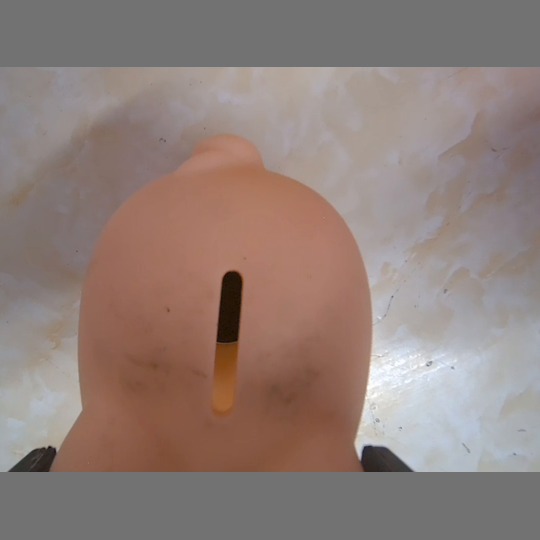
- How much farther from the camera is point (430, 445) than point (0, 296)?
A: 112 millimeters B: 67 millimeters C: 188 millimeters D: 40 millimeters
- D
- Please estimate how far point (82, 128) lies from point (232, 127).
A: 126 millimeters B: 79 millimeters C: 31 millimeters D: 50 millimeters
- B
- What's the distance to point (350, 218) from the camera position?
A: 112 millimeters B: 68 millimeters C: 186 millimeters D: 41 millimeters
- C
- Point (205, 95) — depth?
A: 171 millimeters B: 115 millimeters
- A
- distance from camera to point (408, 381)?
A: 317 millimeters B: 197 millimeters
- B
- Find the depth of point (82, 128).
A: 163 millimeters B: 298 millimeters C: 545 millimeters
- A
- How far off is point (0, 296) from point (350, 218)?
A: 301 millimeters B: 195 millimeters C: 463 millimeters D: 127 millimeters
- B
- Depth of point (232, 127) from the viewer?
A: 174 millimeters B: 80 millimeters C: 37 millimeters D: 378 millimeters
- A
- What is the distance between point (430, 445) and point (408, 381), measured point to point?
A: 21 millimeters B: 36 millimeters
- B
